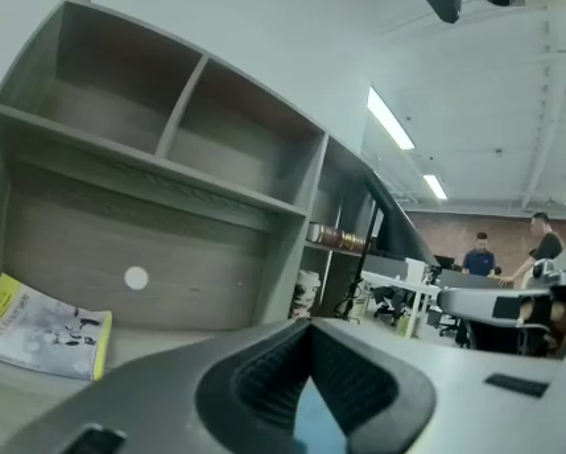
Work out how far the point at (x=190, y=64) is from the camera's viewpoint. approximately 0.30 m
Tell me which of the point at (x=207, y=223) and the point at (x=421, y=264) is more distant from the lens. the point at (x=421, y=264)
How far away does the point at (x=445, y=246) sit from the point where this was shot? approximately 3.67 m
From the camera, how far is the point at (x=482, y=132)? approximately 1.72 m
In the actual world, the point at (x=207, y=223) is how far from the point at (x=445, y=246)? approximately 5.04 m
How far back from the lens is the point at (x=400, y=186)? approximately 4.03 m
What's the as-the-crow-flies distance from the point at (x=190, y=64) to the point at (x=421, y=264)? approximately 2.67 m
